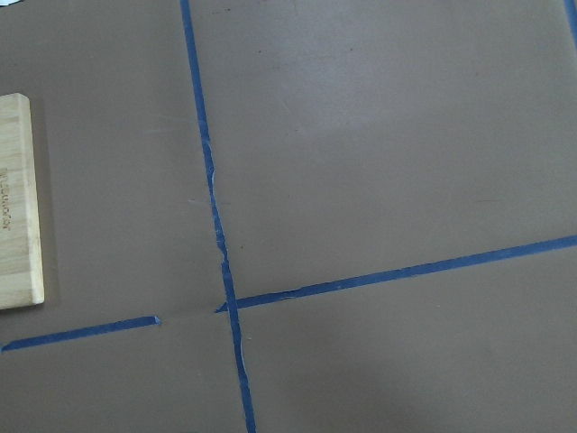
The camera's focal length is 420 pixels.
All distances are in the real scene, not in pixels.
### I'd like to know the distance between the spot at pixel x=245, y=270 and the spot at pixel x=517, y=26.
Roughly 38.3 cm

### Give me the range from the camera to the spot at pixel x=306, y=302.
Roughly 43.2 cm

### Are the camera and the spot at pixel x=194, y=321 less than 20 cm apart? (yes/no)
No

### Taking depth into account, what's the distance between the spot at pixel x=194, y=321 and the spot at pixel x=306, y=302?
Roughly 12.1 cm

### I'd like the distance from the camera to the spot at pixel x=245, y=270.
Roughly 44.2 cm

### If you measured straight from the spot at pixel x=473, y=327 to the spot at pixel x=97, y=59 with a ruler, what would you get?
Roughly 50.6 cm

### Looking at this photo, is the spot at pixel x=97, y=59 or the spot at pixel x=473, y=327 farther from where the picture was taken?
The spot at pixel x=97, y=59

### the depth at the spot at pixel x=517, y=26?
Roughly 43.5 cm

